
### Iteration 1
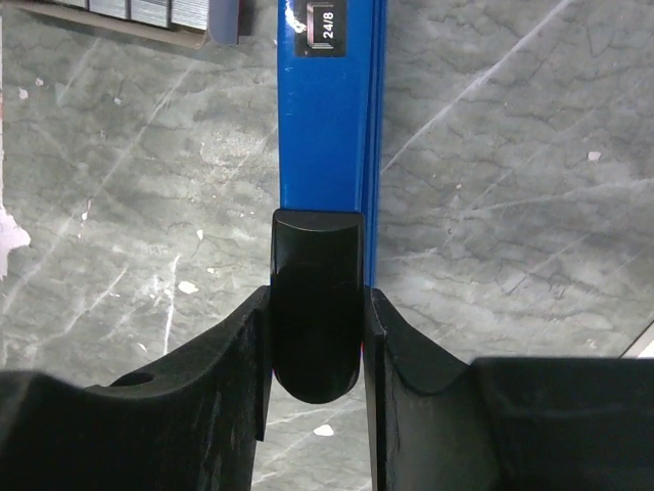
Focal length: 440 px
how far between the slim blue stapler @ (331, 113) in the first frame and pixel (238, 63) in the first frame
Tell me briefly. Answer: Around 5.7 centimeters, point to point.

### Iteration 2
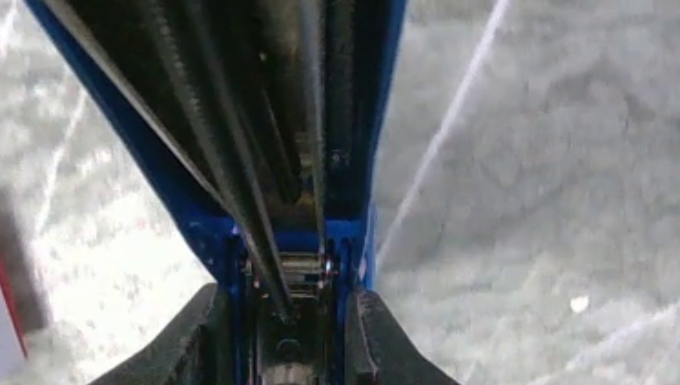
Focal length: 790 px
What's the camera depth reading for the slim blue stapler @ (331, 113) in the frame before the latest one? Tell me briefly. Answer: 11.5 centimeters, roughly.

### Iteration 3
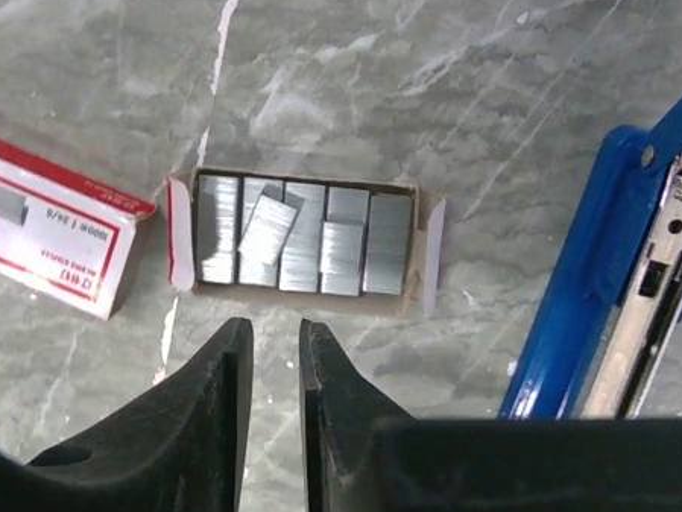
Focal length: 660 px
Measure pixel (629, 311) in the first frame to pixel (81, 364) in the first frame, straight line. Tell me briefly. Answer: Straight line: 26.2 centimeters.
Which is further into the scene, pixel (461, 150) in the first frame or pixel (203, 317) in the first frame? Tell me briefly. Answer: Looks like pixel (203, 317) in the first frame.
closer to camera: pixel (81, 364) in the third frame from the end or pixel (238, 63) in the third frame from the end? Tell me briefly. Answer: Closer: pixel (238, 63) in the third frame from the end
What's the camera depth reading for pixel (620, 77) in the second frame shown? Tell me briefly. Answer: Maybe 17.4 centimeters.
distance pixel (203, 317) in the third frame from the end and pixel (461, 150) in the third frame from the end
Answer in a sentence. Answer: They're about 13.5 centimeters apart.
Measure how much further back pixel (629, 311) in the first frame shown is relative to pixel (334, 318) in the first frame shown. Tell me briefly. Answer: Looks like 5.6 centimeters.
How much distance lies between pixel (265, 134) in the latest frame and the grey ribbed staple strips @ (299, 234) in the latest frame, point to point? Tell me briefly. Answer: Estimated: 3.3 centimeters.
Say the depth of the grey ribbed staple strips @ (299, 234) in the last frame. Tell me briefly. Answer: 20.6 centimeters from the camera.
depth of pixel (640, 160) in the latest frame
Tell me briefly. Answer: Roughly 19.1 centimeters from the viewpoint.
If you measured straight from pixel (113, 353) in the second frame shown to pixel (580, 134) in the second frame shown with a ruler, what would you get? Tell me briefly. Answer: Best guess: 12.0 centimeters.
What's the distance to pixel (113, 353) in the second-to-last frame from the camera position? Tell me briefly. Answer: Depth: 18.8 centimeters.
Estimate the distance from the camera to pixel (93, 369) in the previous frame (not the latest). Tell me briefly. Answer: Around 18.9 centimeters.
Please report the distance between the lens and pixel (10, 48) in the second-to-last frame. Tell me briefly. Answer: 16.6 centimeters from the camera.
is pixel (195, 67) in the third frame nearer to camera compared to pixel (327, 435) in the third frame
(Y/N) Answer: N.
